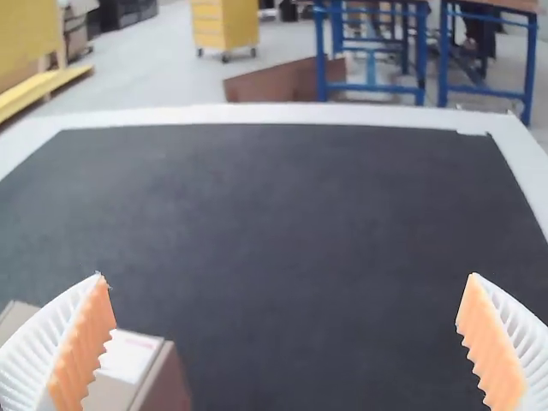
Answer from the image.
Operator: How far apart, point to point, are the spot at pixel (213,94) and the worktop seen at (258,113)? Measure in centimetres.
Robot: 271.8 centimetres.
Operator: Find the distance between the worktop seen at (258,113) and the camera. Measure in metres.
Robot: 1.029 metres.
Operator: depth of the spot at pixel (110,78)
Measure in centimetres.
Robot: 445.5 centimetres.
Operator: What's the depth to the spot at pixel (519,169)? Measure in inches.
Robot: 30.0 inches.
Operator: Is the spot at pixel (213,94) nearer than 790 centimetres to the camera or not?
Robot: Yes.
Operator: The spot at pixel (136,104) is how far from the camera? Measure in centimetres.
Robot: 358.0 centimetres.
